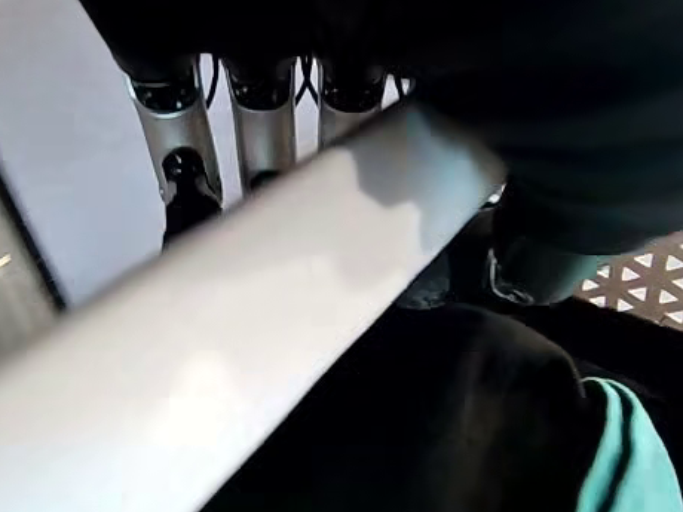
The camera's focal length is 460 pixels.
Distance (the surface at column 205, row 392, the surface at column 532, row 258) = 7 cm
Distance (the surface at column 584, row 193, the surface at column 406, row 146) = 3 cm
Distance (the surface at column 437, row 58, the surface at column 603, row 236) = 5 cm
